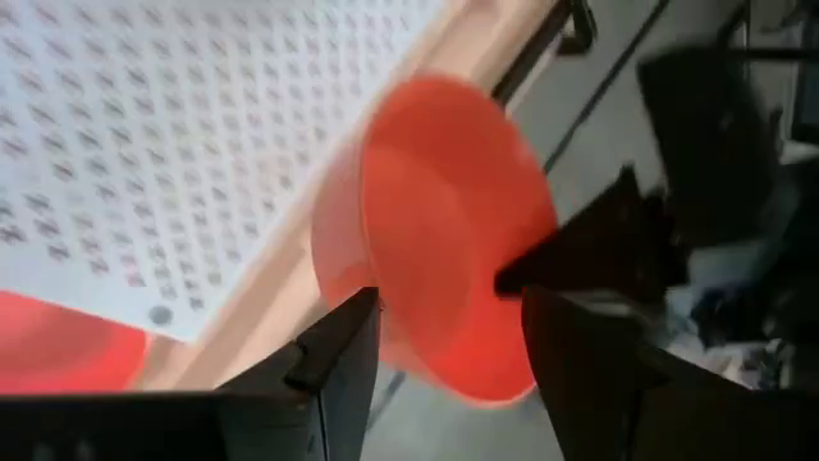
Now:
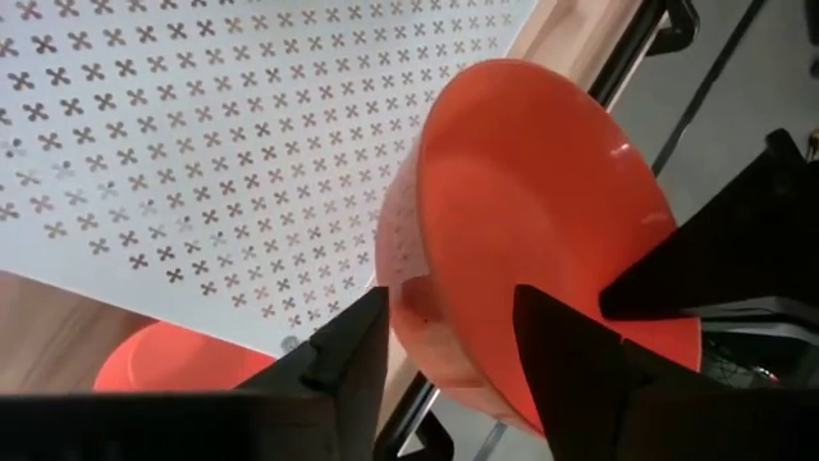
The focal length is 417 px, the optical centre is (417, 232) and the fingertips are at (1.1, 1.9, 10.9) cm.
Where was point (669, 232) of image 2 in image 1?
[552, 230]
